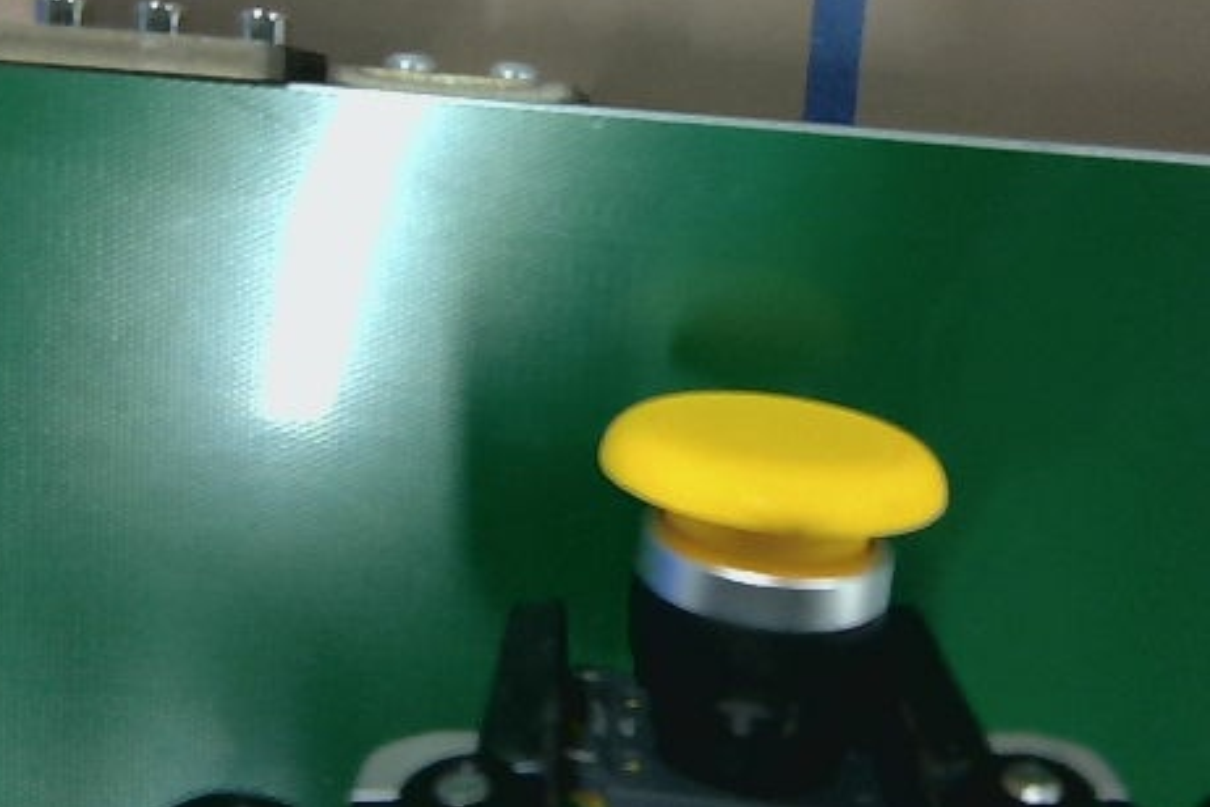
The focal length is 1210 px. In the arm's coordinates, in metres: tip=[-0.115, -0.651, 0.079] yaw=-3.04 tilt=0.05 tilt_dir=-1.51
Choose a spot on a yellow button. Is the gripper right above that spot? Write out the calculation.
Yellow button: pixel (768, 483)
Spot straight below the gripper: (732, 676)
Error right in the picture ≈ 0.003 m
Error up in the picture ≈ 0.032 m
Picture right, in the arm's axes = (cos(yaw), sin(yaw)) = (cos(-3.04), sin(-3.04)) = (-0.995, -0.101)
Picture up, in the arm's axes = (-sin(yaw), cos(yaw)) = (0.101, -0.995)
Move = error right * picture right + error up * picture up = 0.003 * (-0.995, -0.101) + 0.032 * (0.101, -0.995) = (0.000, -0.032) m
Target = tip + move = (-0.115, -0.651) + (0.000, -0.032) = (-0.115, -0.683) m
Distance to move = sqrt(0.000^2 + (-0.032)^2) = 0.032 m
Lined up (within 0.02 m)? 0.032 >= 0.02, so no
